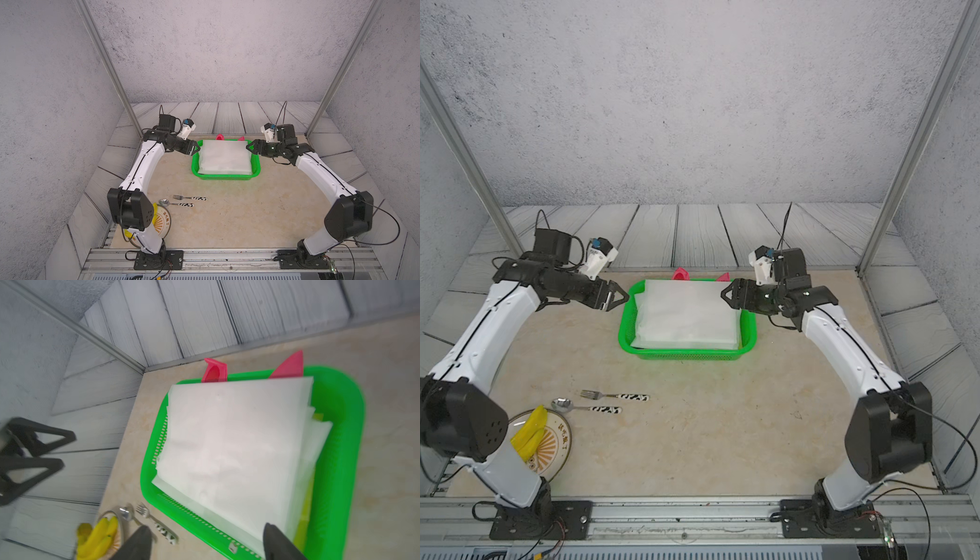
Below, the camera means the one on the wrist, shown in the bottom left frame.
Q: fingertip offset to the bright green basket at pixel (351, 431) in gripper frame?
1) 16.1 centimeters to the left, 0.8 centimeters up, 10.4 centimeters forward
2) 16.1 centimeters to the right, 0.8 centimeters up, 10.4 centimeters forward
2)
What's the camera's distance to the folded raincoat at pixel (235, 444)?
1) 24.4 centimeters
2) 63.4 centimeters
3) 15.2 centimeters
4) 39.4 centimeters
1)
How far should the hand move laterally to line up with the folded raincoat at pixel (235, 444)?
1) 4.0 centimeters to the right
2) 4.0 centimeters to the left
1)
